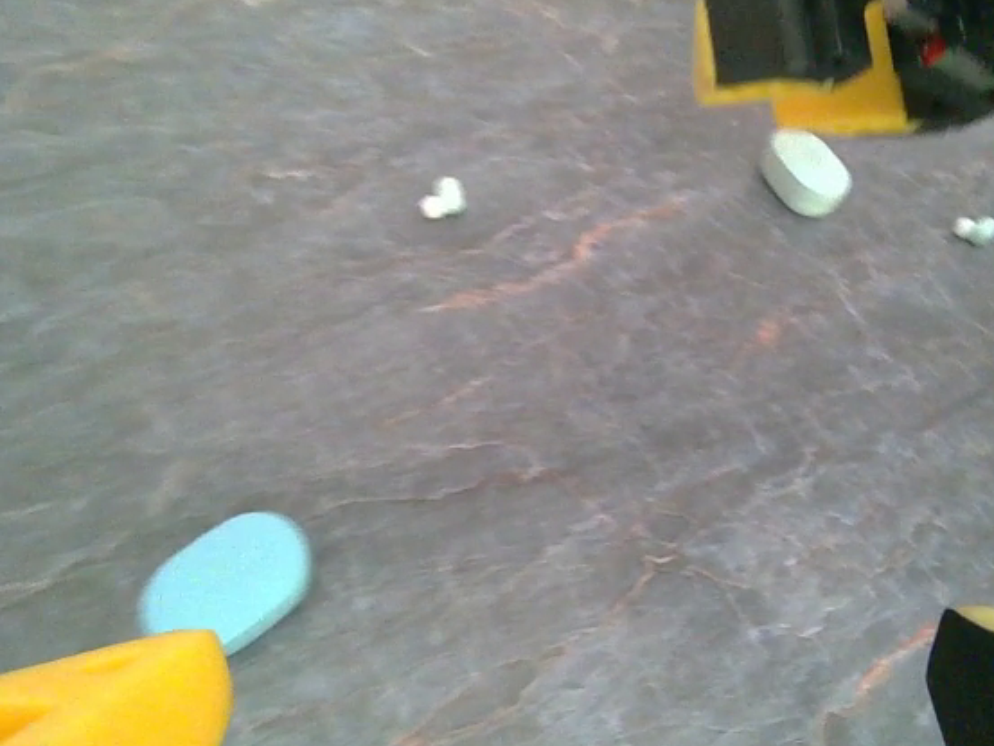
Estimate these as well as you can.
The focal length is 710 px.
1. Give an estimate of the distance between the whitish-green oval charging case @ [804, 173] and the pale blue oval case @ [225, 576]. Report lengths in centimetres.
37.9 cm
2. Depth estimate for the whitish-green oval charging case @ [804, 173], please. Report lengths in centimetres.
43.1 cm
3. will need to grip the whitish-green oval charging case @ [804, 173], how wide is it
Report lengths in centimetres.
5.8 cm
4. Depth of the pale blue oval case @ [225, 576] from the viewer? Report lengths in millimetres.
259 mm
